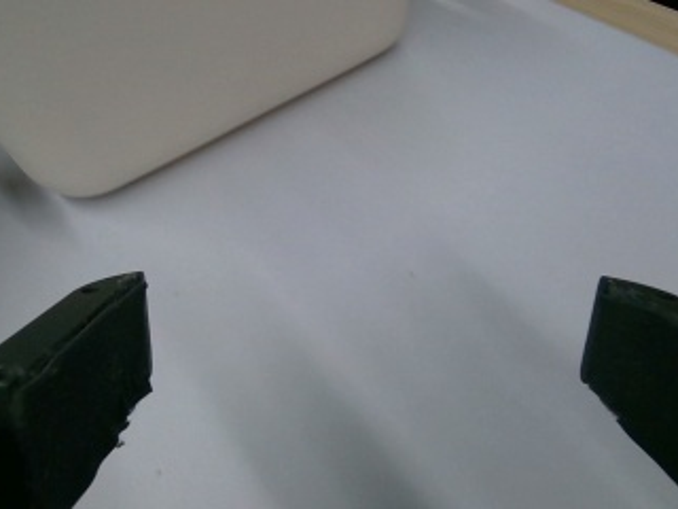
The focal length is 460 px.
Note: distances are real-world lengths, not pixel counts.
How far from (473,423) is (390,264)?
75 mm

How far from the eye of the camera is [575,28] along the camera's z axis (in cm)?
31.9

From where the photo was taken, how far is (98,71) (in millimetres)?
184

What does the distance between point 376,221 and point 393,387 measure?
82mm

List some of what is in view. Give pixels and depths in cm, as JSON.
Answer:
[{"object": "bin", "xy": [147, 73], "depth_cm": 19.7}]

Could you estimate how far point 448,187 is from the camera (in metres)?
0.24

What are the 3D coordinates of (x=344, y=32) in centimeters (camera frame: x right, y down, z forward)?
(0.3, -12.3, 25.6)

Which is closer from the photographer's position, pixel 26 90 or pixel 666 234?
pixel 26 90

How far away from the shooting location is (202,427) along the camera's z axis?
171mm

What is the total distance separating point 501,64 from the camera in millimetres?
298

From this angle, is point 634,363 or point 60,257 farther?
point 60,257

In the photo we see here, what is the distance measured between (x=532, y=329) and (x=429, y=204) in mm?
76

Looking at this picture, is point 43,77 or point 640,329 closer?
point 640,329

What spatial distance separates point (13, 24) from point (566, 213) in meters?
0.24

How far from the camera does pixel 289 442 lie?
0.551 feet

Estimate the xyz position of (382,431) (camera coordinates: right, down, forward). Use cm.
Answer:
(1.6, 6.5, 17.0)

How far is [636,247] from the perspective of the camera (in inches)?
8.49

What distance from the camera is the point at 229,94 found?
23.3 cm
